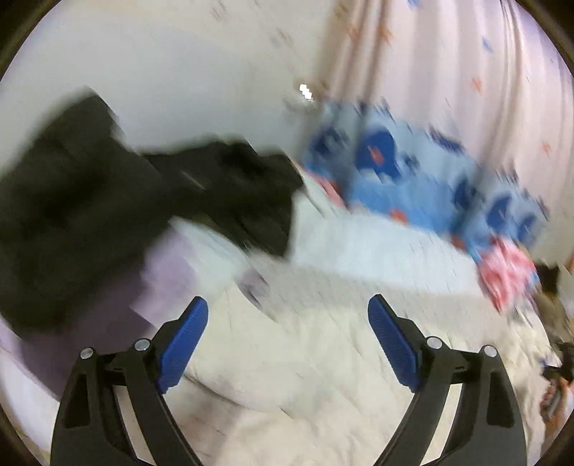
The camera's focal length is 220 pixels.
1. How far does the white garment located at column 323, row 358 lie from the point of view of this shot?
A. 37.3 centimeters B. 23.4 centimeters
A.
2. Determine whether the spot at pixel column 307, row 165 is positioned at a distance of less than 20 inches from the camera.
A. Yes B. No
B.
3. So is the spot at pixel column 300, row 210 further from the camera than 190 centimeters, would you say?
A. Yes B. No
B.
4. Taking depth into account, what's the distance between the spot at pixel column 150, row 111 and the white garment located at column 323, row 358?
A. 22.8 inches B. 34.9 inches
B.
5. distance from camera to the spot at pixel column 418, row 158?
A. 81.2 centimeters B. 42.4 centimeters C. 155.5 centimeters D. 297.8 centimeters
A.
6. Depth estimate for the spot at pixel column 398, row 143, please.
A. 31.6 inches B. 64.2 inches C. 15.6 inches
A.
